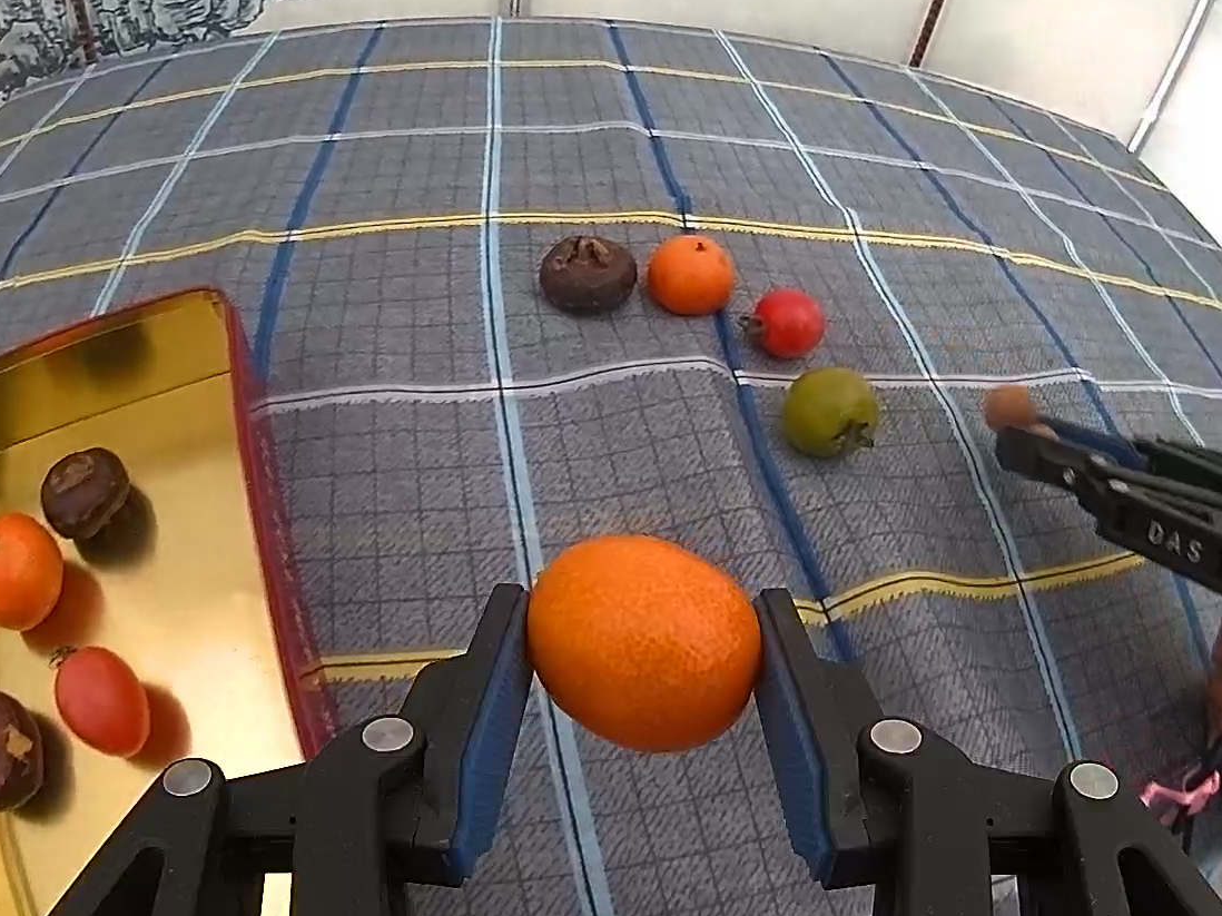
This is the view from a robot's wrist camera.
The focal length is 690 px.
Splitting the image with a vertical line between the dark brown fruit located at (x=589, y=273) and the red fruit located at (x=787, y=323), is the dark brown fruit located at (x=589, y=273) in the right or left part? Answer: Left
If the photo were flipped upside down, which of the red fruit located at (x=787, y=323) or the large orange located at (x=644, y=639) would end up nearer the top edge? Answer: The large orange
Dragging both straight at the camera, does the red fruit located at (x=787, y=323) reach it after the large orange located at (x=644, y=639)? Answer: Yes
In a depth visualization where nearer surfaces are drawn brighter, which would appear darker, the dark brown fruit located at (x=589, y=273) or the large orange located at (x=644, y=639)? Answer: The dark brown fruit
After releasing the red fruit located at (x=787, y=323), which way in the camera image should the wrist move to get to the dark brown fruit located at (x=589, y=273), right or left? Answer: Left
